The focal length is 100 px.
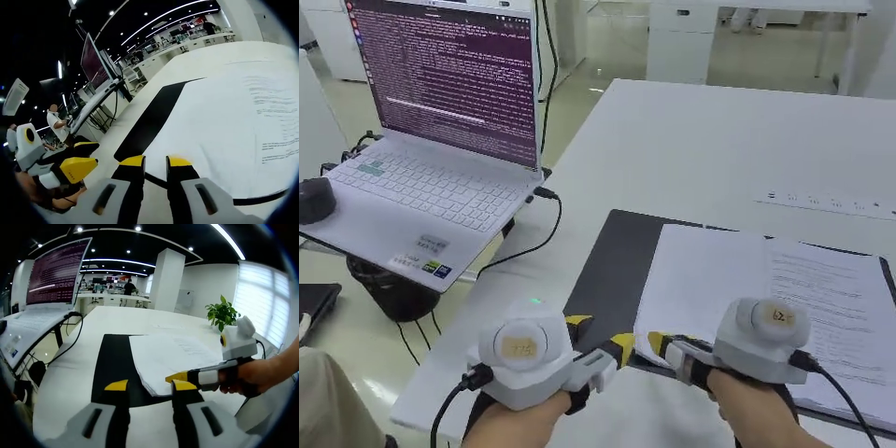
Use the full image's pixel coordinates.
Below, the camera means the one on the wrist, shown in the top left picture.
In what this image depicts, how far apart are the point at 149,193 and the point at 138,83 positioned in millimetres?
3291

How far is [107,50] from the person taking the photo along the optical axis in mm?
4109

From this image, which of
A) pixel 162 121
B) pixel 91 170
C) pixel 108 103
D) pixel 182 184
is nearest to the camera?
pixel 182 184

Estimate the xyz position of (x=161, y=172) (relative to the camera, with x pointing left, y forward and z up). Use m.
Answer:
(-0.013, 0.137, -0.091)

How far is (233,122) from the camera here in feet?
0.395

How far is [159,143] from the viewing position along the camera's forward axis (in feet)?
0.616

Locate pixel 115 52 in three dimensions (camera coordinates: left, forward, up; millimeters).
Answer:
(2136, 4504, 3494)

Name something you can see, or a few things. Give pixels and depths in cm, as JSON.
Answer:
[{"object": "top sheet", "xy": [233, 107], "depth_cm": 13.9}]

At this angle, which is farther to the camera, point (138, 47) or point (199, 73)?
point (138, 47)

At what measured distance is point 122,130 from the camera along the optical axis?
31.3 centimetres

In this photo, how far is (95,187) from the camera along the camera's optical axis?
171 millimetres

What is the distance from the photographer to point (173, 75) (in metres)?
0.442

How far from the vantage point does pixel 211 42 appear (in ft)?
9.123

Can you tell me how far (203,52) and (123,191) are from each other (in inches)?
31.26

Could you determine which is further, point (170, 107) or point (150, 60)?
point (150, 60)

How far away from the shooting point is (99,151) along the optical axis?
29.7cm

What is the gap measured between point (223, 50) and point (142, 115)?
2.093 feet

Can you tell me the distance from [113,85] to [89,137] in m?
1.305
